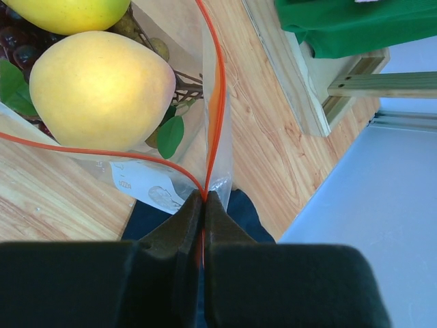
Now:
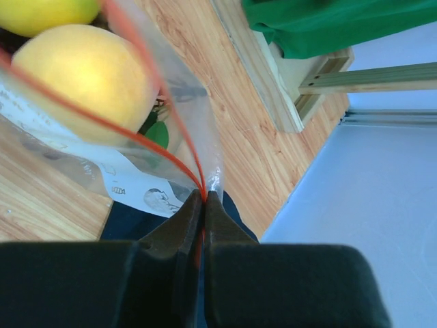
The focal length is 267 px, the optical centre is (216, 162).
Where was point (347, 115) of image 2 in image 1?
[376, 116]
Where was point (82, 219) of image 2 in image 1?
[105, 218]
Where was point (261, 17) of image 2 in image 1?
[295, 19]
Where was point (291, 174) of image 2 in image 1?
[314, 177]
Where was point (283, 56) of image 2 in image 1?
[313, 55]
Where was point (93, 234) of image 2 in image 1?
[116, 233]
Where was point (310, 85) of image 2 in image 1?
[340, 86]
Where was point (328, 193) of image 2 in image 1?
[350, 198]
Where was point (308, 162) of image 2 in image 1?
[332, 166]
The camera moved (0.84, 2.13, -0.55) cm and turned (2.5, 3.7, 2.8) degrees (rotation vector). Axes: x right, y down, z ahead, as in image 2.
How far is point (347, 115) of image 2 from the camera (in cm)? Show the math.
Same point in image 1: (376, 116)
Lens distortion: small
Without the rotation = (376, 116) rotated by (-2.5, -3.7, -2.8) degrees = (350, 122)
Parallax in y = 122 - 115 = 7 px, too small to triangulate
Depth ~ 72.4 cm
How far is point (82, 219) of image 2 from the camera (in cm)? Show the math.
Same point in image 1: (105, 218)
Lens distortion: small
Without the rotation = (105, 218) rotated by (-2.5, -3.7, -2.8) degrees = (86, 238)
Parallax in y = 238 - 219 = 19 px
Pixels from centre = 238 - 162 = 76 px
Depth = (focal length * move down - pixels from centre * move ahead) / parallax = (267 * 2.13 - 76 * (-0.55)) / 19 = (568.71 - (-41.8)) / 19 = 610.51 / 19 = 32.1 cm
